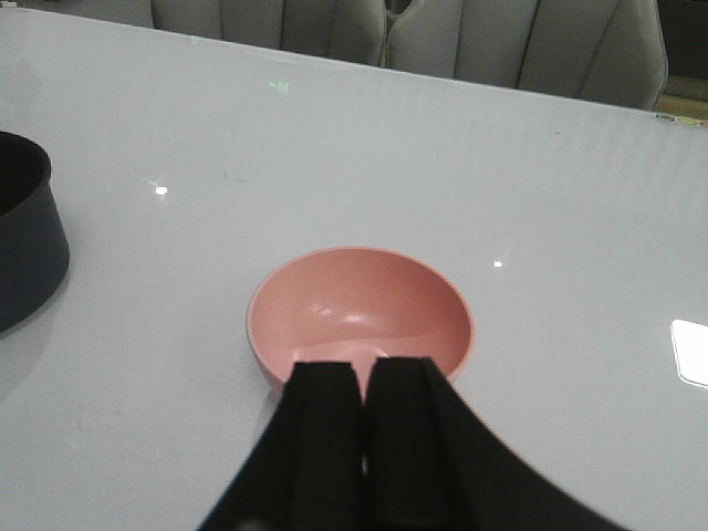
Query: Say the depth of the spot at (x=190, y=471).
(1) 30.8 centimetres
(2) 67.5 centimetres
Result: (1) 30.8 centimetres
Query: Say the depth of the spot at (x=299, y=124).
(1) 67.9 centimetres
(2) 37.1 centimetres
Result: (1) 67.9 centimetres
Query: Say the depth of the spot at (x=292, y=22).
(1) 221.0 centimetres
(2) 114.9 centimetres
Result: (2) 114.9 centimetres
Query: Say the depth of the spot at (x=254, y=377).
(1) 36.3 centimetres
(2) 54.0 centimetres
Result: (1) 36.3 centimetres
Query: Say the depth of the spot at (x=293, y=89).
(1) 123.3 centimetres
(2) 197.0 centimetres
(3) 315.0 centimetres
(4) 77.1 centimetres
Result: (4) 77.1 centimetres
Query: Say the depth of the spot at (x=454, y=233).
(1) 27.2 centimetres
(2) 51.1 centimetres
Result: (2) 51.1 centimetres
